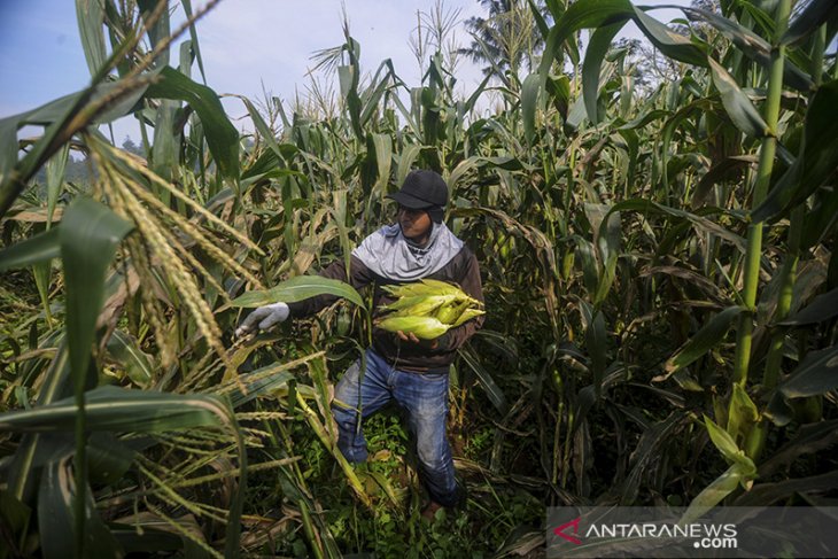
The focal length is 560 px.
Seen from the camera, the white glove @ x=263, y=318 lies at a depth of 201 centimetres.
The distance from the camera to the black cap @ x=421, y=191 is 258 centimetres.
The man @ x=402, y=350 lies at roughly 278 centimetres from the camera.
